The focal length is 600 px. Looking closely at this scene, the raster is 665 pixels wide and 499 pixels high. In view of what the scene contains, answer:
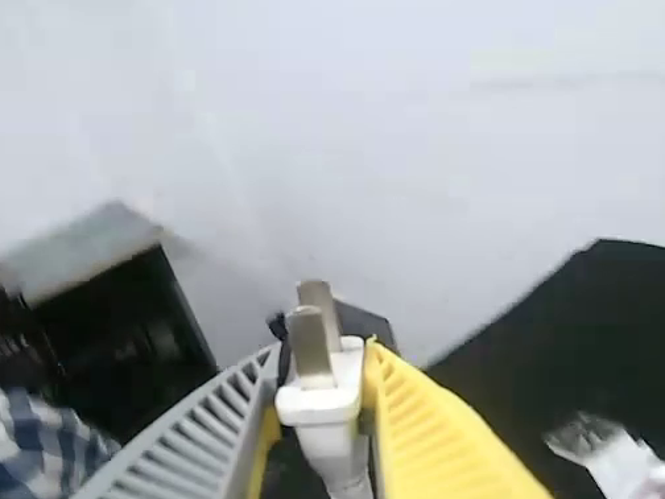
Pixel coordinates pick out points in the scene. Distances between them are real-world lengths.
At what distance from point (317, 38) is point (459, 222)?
437 millimetres

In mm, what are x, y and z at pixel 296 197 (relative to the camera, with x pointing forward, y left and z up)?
(1418, 86, 124)

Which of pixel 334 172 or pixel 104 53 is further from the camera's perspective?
pixel 104 53

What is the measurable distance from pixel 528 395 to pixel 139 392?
1.240 m

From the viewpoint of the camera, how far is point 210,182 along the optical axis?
164.6 centimetres

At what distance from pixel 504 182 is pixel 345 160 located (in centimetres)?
36.5

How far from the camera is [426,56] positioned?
97.9 cm

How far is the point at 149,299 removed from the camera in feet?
5.432

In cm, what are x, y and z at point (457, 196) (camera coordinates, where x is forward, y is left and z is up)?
(106.1, -22.0, 9.4)

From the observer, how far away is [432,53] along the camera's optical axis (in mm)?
969

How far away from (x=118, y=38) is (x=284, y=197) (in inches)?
22.47

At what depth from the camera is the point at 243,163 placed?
4.991 ft

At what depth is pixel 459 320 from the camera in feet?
3.911

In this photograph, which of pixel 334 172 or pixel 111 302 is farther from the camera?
pixel 111 302

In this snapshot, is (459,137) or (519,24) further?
(459,137)

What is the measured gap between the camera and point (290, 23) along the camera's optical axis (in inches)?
45.96

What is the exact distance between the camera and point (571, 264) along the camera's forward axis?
2.895 feet

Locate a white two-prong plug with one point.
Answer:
[318, 403]
